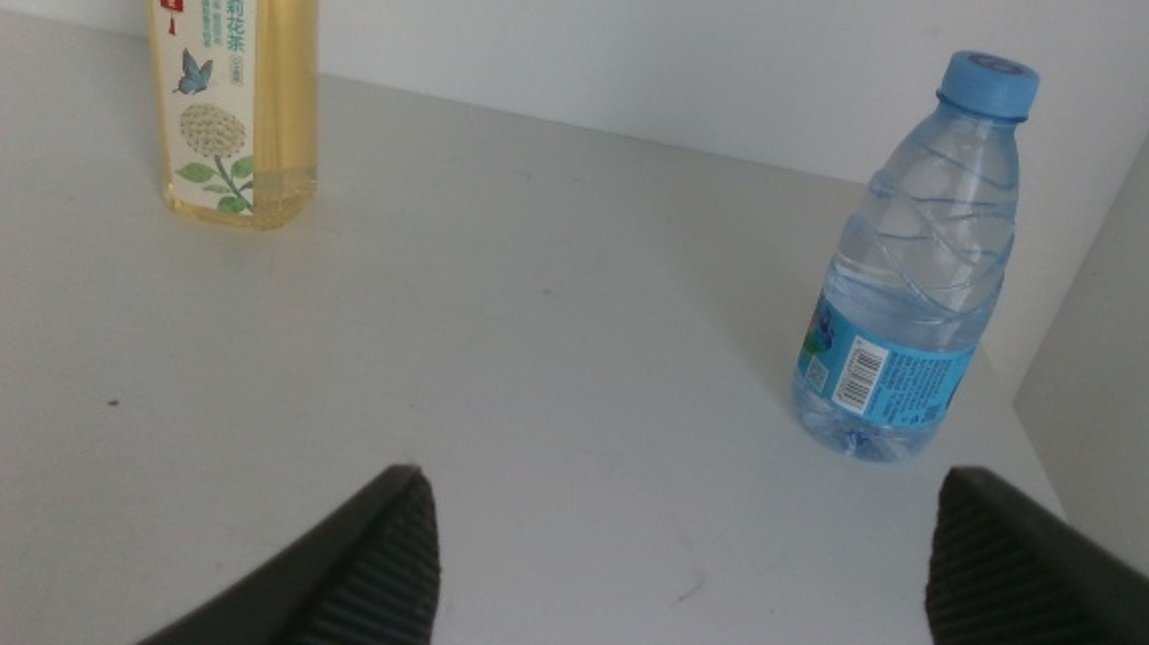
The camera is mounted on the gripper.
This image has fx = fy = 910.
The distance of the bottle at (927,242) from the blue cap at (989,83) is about 6.2 centimeters.
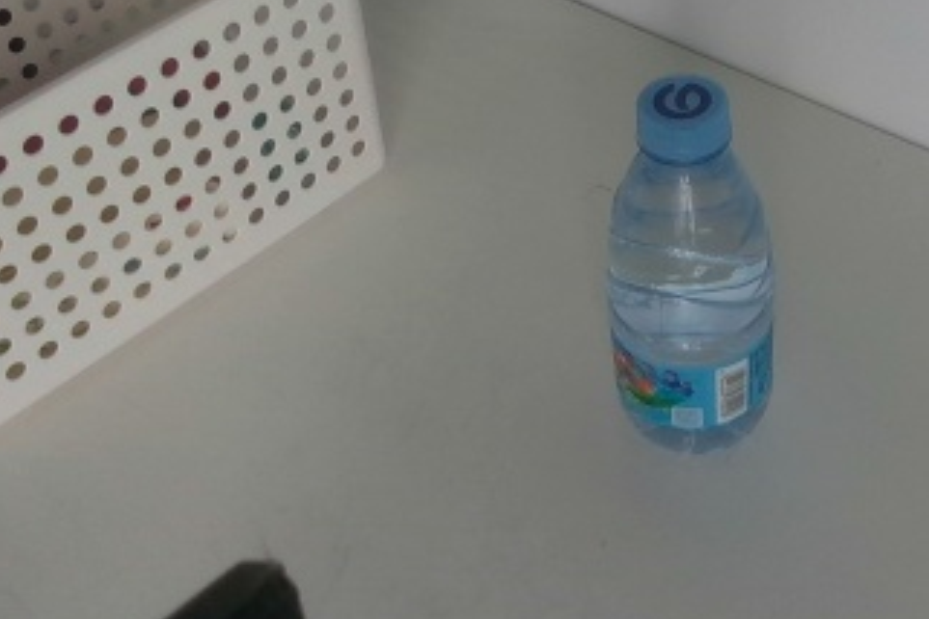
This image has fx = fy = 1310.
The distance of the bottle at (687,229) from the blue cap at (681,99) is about 4.6 centimeters.
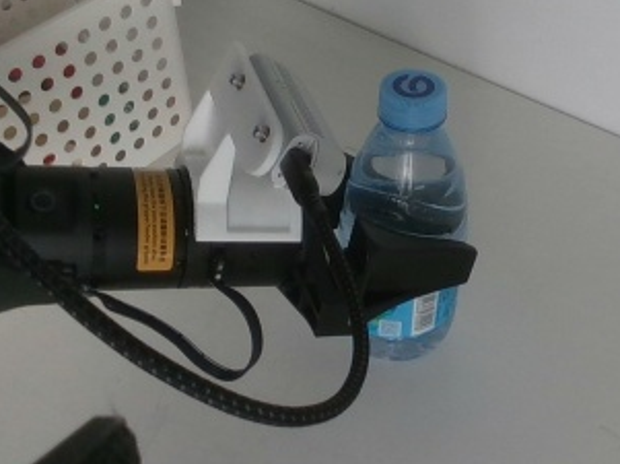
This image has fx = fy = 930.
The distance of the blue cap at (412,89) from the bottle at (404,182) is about 4.5 centimeters.
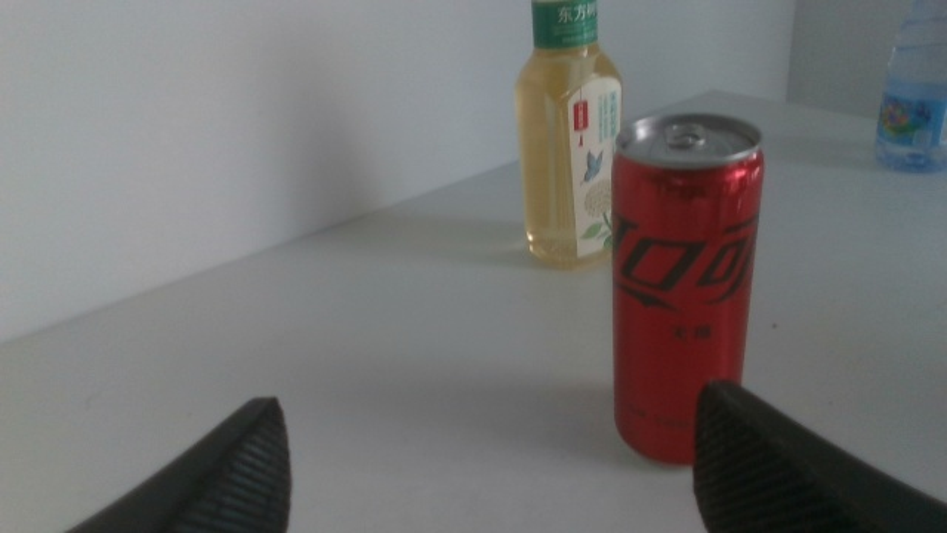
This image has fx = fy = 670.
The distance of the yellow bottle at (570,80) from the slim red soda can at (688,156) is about 19.1 centimeters.
